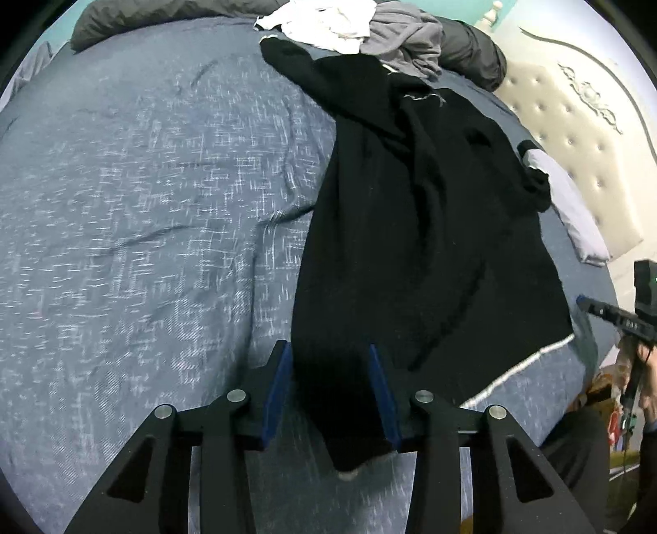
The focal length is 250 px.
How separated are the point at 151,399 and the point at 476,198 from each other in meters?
0.396

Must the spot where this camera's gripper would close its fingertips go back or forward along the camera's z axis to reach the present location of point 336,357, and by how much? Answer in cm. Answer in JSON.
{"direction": "forward", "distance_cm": 2.4}

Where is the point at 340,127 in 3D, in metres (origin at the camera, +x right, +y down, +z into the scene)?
(0.012, -0.174, 0.253)

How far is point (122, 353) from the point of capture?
0.117m

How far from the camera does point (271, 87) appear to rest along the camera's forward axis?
269mm

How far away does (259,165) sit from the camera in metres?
0.212

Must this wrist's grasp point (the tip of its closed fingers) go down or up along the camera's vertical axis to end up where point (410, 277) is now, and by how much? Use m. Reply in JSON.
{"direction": "up", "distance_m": 0.037}

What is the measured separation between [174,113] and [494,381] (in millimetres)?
425

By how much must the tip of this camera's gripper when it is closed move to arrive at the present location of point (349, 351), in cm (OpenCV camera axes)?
(1.3, 1.1, 2.7)

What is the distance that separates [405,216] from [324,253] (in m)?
0.094

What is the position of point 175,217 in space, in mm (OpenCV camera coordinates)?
(-122, -49, 169)

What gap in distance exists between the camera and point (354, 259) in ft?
0.606

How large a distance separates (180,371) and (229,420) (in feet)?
0.284

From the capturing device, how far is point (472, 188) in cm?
29.4

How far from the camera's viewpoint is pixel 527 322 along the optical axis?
0.714ft

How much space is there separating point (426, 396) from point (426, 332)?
0.112m

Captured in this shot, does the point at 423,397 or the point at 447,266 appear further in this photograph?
the point at 447,266

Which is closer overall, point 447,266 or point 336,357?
point 336,357

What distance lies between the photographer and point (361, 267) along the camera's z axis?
18.4 cm

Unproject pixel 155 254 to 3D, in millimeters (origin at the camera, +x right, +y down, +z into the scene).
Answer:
(-127, -18, 153)

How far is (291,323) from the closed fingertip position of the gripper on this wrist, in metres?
0.044

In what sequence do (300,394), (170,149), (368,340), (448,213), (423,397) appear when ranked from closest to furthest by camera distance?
(423,397) < (300,394) < (368,340) < (170,149) < (448,213)

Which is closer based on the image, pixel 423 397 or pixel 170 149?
pixel 423 397

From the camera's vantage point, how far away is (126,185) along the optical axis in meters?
0.159

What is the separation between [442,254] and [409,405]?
172mm

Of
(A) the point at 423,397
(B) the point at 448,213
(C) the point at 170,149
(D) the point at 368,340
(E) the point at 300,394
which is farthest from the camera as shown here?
(B) the point at 448,213

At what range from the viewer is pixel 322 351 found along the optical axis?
15.5cm
